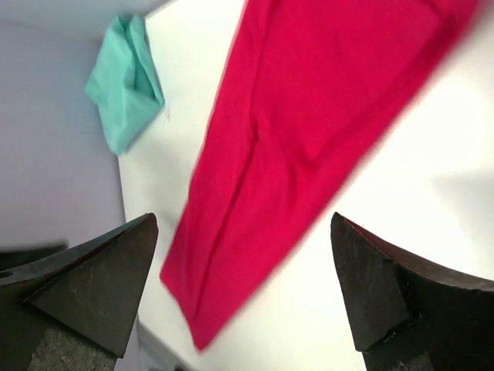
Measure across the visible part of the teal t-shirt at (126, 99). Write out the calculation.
Physical size ~ 20.9 cm
Edges: (108, 28), (136, 139)
Size in pixels = sqrt((136 - 108)**2 + (139 - 28)**2) = 114 px
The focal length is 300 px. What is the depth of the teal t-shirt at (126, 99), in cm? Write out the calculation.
Depth = focal length * physical size / size in pixels = 300 * 20.9 / 114 = 55.0 cm
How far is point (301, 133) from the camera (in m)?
0.334
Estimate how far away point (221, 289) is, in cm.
50.4
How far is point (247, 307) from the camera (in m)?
0.467
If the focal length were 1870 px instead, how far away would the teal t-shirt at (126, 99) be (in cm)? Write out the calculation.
Depth = focal length * physical size / size in pixels = 1870 * 20.9 / 114 = 342.8 cm
